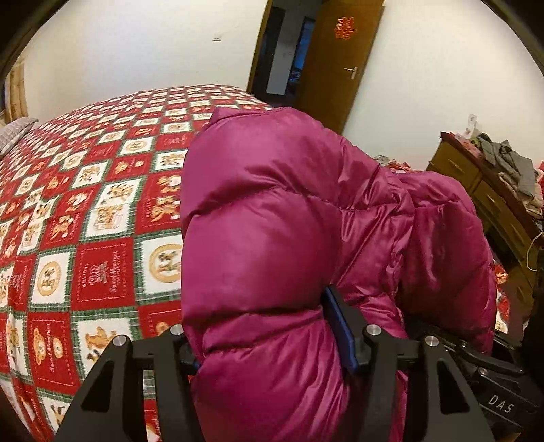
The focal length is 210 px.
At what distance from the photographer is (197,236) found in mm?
89

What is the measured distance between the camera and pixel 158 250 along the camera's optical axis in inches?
8.30

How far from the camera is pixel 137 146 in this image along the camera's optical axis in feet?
1.169

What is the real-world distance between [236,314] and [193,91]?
40.99 inches

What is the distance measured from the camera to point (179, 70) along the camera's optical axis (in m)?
1.287

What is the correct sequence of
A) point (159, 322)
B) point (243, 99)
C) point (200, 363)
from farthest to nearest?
1. point (243, 99)
2. point (159, 322)
3. point (200, 363)

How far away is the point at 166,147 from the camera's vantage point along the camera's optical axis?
14.43 inches

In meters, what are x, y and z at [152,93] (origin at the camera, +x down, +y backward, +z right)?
(-0.658, -0.710, -0.576)

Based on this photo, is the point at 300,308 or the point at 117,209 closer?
the point at 300,308

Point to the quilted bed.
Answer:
(85,204)

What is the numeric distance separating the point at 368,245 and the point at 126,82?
2.064 meters

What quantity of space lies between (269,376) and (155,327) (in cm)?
14.1

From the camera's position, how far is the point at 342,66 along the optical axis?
1.666m

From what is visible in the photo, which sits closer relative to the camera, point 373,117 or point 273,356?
point 273,356

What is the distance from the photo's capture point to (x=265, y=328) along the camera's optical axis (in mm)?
75

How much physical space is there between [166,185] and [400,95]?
6.645 feet

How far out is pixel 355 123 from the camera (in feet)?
6.320

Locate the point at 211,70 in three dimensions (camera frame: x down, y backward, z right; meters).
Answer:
(-1.483, -1.436, -0.577)
